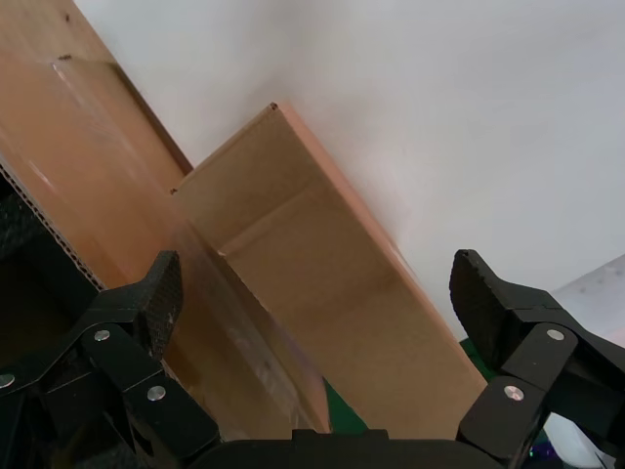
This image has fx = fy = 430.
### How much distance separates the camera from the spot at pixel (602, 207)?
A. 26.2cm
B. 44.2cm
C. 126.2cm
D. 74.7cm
B

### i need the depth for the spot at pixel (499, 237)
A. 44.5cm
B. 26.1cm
A

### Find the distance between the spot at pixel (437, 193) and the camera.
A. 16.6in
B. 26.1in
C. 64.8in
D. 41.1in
A

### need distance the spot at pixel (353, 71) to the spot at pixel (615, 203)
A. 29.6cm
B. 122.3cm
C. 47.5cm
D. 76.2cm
A

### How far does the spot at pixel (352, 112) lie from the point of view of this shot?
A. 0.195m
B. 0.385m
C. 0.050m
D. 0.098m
B

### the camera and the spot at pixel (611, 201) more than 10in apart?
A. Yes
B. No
A

